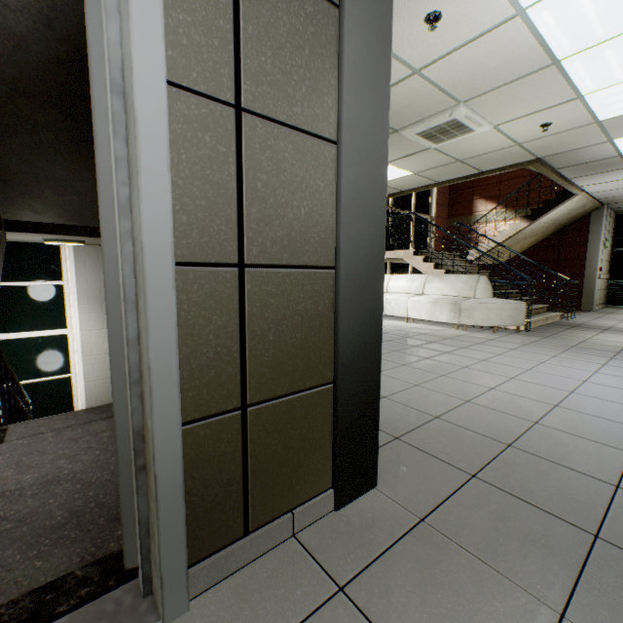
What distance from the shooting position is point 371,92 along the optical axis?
4.32ft

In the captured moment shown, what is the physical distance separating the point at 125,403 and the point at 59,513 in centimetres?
85

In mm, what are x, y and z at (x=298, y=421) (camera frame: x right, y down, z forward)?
(-54, 449, 1278)

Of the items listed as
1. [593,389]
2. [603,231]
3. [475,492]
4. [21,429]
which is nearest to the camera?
[475,492]

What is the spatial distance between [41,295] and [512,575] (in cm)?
723

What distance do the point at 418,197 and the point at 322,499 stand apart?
12.8 m

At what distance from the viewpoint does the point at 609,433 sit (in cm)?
216

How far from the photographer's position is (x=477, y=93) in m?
3.81

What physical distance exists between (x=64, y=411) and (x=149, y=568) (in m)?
6.52

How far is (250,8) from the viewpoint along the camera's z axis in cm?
99

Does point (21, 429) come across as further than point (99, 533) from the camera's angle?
Yes

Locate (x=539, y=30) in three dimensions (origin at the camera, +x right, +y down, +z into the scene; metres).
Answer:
(2.07, -2.54, 2.82)

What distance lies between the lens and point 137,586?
108 cm

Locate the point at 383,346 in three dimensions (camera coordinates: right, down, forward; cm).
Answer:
(110, 53, 479)

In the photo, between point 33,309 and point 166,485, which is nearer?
point 166,485

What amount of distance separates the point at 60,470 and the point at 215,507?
1237 mm

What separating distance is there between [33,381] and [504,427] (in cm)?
724

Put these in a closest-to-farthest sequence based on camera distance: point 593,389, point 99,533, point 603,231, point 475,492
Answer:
point 99,533
point 475,492
point 593,389
point 603,231

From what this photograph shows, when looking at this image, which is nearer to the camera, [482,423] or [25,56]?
[482,423]

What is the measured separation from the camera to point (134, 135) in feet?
2.64

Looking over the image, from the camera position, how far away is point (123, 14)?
0.81m

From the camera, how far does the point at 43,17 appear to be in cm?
229

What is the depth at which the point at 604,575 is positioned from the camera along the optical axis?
113 cm
